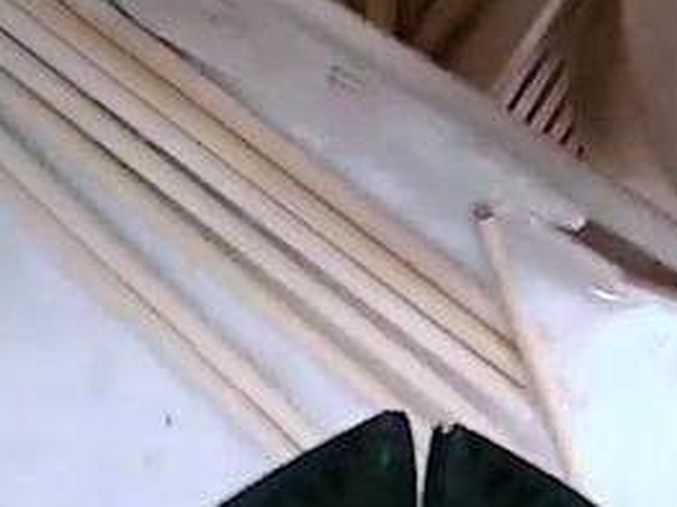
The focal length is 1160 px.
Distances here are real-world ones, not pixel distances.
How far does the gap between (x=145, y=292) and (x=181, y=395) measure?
23 mm

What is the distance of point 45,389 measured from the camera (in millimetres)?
250

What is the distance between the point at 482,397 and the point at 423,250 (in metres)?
0.035

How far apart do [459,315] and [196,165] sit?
64mm

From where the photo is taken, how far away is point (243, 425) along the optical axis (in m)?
0.251

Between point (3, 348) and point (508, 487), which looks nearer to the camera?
point (508, 487)

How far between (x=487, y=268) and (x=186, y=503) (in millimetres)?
82

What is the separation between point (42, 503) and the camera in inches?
9.91

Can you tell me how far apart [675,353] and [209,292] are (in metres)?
0.103

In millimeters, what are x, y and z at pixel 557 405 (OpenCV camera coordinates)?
(48, 34, 252)

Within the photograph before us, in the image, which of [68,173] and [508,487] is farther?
[68,173]

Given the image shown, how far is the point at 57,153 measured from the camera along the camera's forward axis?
24.6 cm

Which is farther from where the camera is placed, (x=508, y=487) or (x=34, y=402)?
(x=34, y=402)

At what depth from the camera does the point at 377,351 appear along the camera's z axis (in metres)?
0.251

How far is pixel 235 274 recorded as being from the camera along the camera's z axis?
0.815 ft

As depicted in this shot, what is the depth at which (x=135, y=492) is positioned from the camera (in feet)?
0.829

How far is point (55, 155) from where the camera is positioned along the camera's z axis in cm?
24.6

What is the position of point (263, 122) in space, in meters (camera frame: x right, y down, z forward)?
(-0.015, -0.027, 0.246)

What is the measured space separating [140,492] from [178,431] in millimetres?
16

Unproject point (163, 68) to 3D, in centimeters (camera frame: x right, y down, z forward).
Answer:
(-3.5, -3.8, 24.4)

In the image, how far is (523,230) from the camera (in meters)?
0.249
